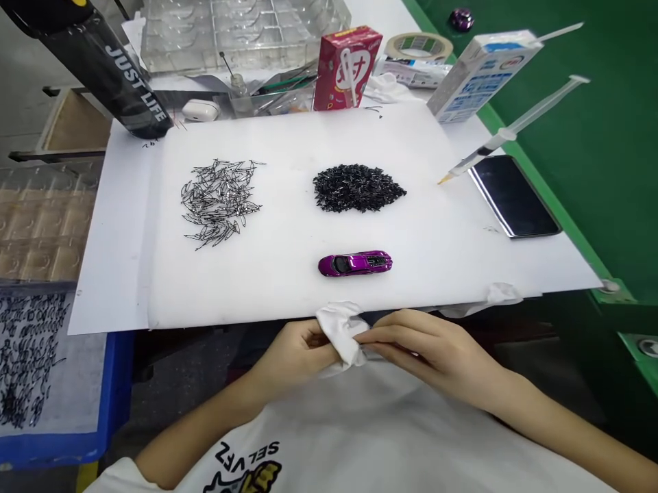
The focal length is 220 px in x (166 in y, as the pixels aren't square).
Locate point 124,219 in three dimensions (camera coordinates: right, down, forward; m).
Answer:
(-0.279, -0.050, 0.245)

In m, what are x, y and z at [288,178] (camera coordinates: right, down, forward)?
(-0.055, -0.120, 0.285)

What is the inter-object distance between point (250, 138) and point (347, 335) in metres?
0.36

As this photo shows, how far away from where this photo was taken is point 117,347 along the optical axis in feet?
0.92

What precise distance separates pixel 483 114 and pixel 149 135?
54.6 centimetres

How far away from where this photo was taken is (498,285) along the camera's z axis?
0.27m

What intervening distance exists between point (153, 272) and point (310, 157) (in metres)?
0.28

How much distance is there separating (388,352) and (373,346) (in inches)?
0.48

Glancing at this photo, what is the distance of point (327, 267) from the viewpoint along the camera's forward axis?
238mm

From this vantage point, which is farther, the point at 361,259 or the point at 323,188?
the point at 323,188

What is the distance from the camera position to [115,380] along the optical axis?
0.27 m

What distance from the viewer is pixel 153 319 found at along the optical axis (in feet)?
0.65

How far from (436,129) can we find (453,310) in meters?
0.33

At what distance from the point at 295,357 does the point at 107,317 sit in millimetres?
229

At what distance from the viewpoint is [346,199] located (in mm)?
278

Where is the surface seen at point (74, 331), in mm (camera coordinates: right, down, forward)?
(-299, 135, 196)

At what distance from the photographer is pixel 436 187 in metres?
0.31

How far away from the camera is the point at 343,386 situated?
26.6 centimetres

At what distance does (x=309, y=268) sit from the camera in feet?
0.80

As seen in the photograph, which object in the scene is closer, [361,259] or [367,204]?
[361,259]
